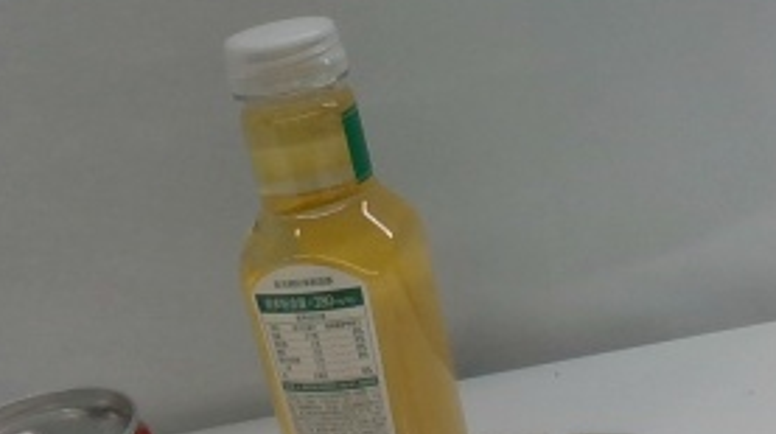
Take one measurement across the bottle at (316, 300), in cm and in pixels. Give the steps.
True size ~ 6.7 cm
Opposite edges: (252, 317), (431, 272)
Size in pixels = sqrt((431 - 252)**2 + (317 - 272)**2) = 185 px
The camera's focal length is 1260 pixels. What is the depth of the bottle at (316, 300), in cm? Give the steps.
Distance = focal length * true size / size in pixels = 1260 * 6.7 / 185 = 45.6 cm
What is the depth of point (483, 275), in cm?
61.8
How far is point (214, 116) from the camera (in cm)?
57.5
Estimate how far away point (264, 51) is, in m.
0.421
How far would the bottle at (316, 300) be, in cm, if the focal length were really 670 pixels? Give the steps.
Distance = focal length * true size / size in pixels = 670 * 6.7 / 185 = 24.3 cm
